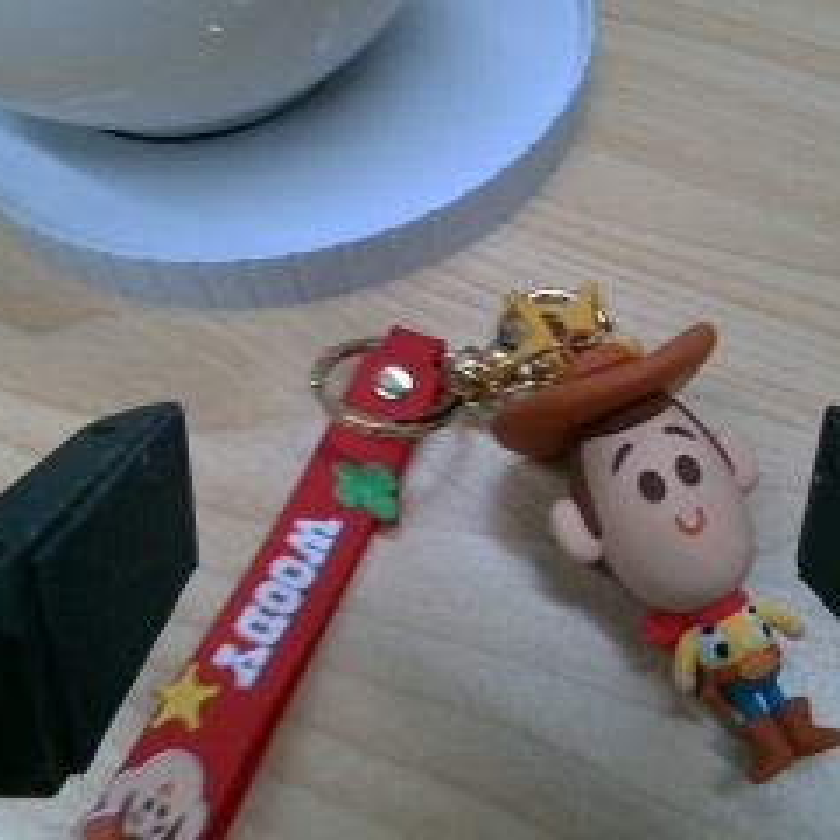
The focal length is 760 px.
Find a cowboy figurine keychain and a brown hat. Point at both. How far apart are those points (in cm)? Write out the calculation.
Cowboy figurine keychain: at (652, 516), depth ≈ 11.7 cm
Brown hat: at (610, 379), depth ≈ 11.8 cm
Difference across the image ≈ 2.2 cm
Depth difference = 11.8 - 11.7 = 0.1 cm
Straight-line distance = sqrt(difference across the image^2 + depth difference^2) = sqrt(2.2^2 + 0.1^2) = 2.2 cm
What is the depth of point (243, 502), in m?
0.145
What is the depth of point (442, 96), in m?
0.178
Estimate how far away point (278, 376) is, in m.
0.159
